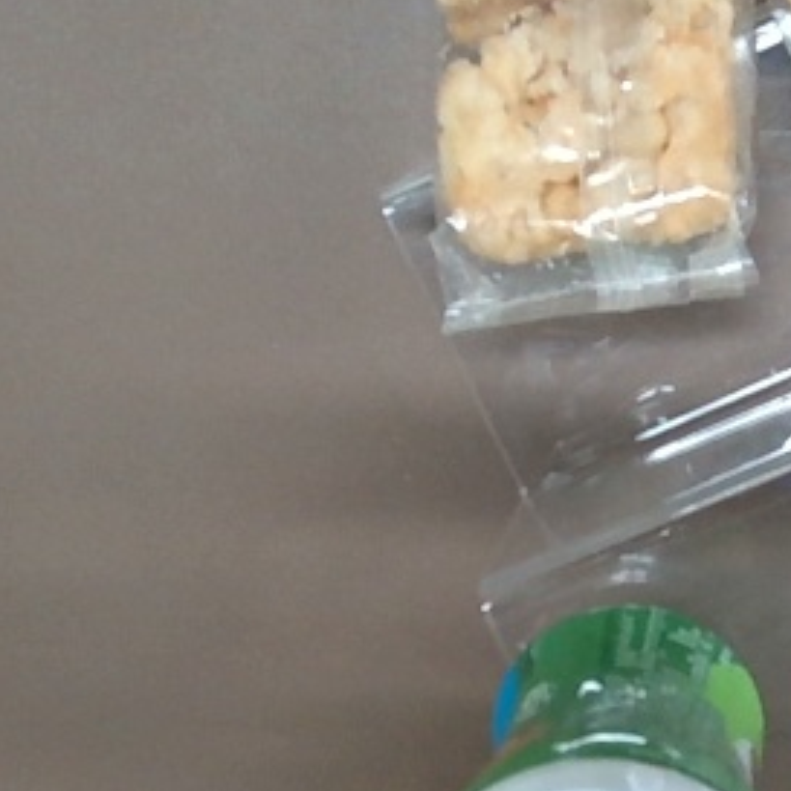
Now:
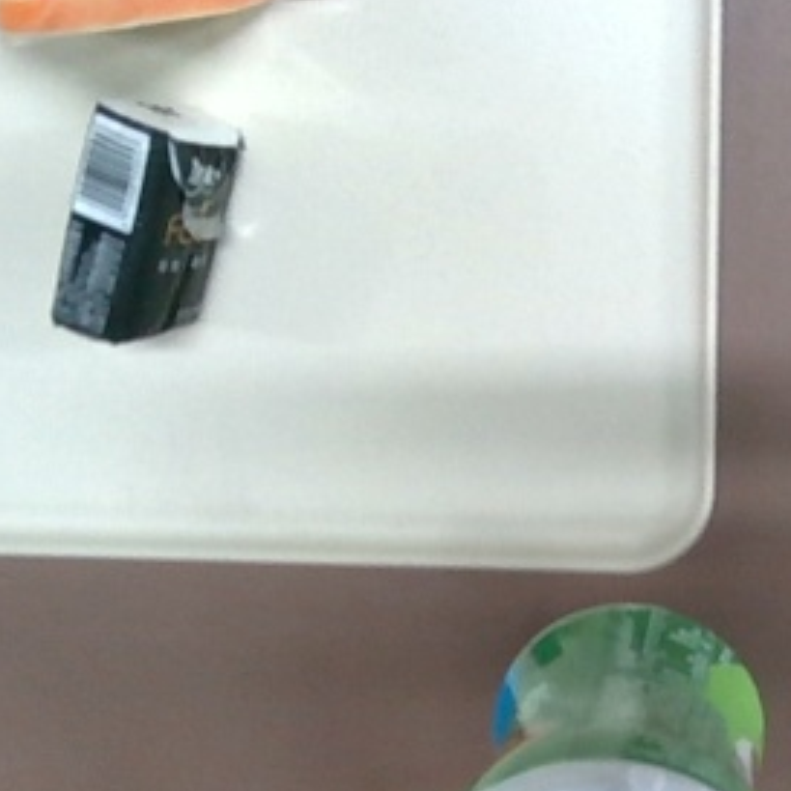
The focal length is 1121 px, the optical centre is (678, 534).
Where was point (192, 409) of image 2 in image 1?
out of view
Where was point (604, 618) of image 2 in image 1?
moved
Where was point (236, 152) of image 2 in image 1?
out of view
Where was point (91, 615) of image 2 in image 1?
out of view
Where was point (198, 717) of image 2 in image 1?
out of view
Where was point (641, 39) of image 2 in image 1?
out of view
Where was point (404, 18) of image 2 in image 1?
out of view
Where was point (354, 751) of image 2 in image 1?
out of view
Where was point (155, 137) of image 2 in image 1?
out of view
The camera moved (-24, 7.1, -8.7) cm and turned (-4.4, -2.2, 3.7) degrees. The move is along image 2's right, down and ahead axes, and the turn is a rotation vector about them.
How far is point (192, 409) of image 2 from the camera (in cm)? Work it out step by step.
In image 1: out of view, so can't triangulate
Estimated depth ≈ 42.6 cm
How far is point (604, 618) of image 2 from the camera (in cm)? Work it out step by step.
In image 1: it moved, so can't triangulate
Estimated depth ≈ 22.0 cm
